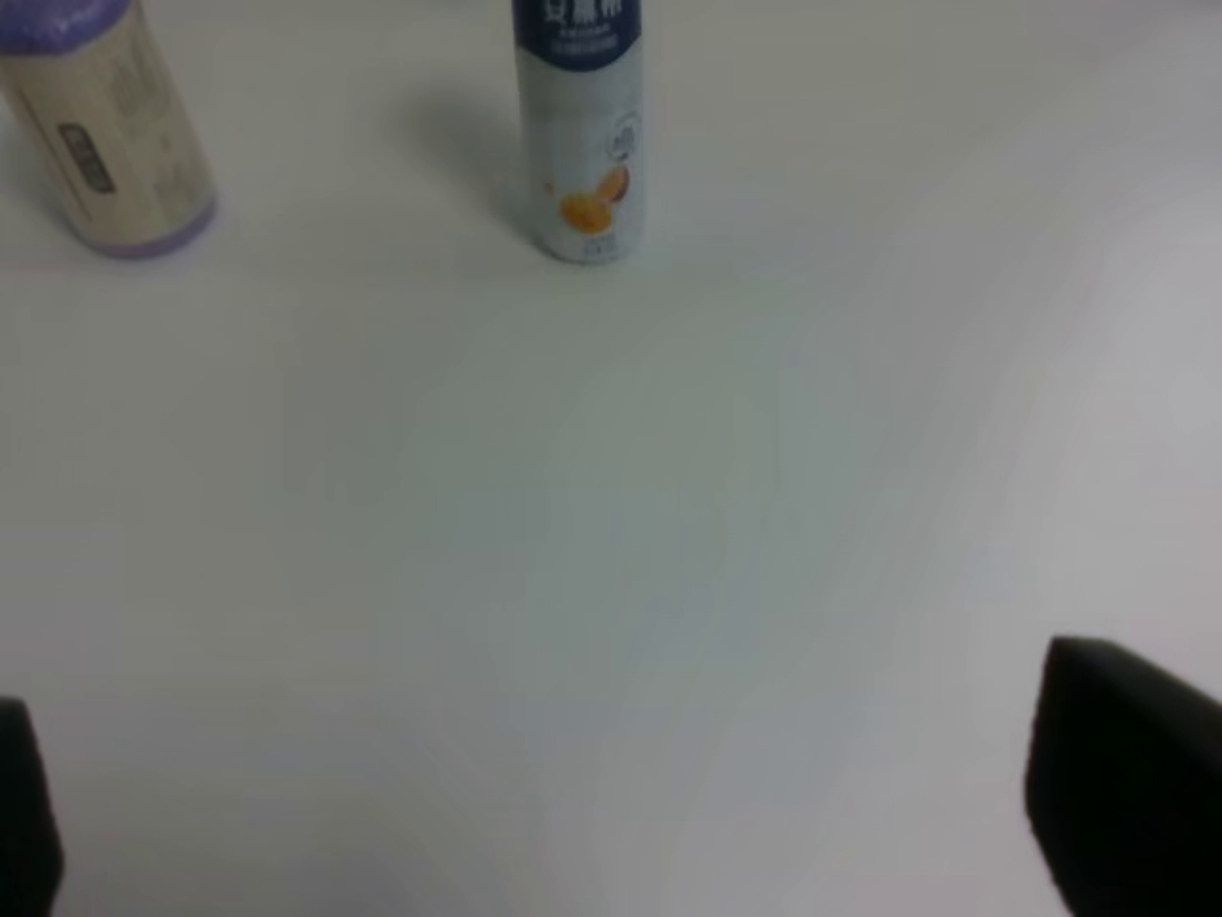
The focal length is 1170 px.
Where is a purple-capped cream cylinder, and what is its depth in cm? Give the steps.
Pixel: (86, 85)
Opposite edges: (36, 146), (175, 88)
Size in pixels = sqrt((175 - 36)^2 + (146 - 88)^2) = 151 px
True size ≈ 5.6 cm
Distance from the camera = focal length * true size / size in pixels = 1170 * 5.6 / 151 = 43.4 cm
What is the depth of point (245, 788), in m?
0.373
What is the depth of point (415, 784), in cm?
37.2
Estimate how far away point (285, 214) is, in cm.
51.5
